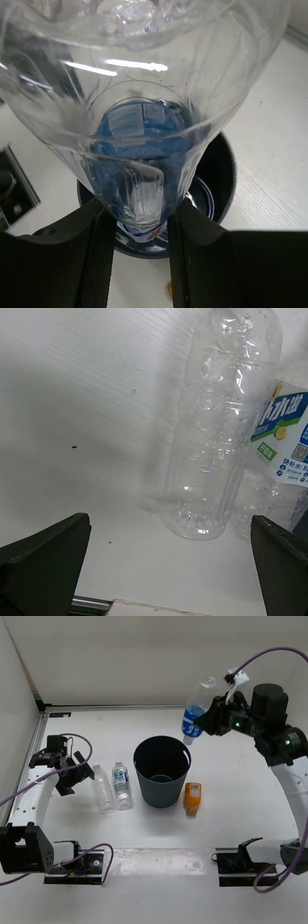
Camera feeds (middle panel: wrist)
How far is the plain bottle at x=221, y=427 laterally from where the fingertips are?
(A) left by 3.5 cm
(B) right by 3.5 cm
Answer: (B)
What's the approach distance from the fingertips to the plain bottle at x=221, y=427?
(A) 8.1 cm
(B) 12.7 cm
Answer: (A)
